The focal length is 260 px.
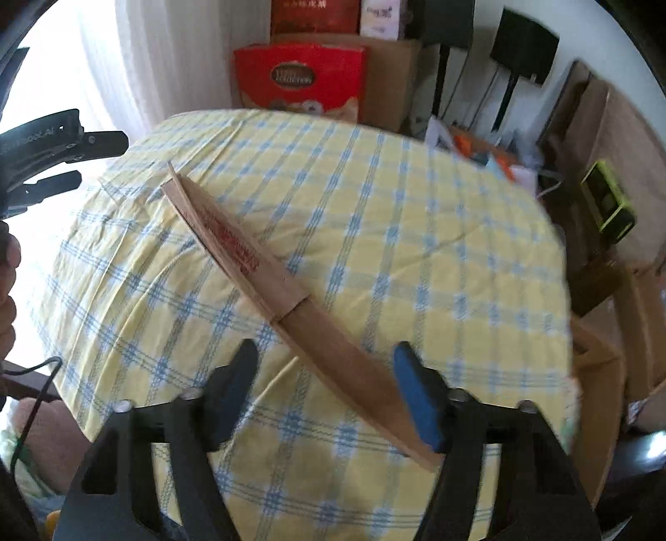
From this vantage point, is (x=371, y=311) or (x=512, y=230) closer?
(x=371, y=311)

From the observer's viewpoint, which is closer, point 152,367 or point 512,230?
point 152,367

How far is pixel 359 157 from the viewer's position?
20.7 cm

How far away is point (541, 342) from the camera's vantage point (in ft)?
0.398

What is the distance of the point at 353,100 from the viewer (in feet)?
1.558

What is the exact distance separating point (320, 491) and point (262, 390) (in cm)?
5.6

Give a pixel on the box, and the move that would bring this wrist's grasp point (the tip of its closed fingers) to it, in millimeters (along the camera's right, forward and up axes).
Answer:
[267, 271], offset (-34, 10, 39)

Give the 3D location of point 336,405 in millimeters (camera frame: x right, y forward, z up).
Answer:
(4, 108, -59)

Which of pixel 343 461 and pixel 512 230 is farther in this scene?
pixel 512 230

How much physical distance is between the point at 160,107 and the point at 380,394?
542 millimetres

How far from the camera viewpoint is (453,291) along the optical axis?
5.55 inches

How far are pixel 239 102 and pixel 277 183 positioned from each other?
57.6 centimetres

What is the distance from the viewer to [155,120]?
1.070 feet

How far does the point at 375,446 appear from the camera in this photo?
0.318ft

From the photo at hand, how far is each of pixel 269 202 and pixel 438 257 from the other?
0.398 ft

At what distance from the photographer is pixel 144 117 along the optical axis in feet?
1.008

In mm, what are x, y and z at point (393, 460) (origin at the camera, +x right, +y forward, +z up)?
(31, 93, -85)

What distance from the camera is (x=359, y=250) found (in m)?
0.154
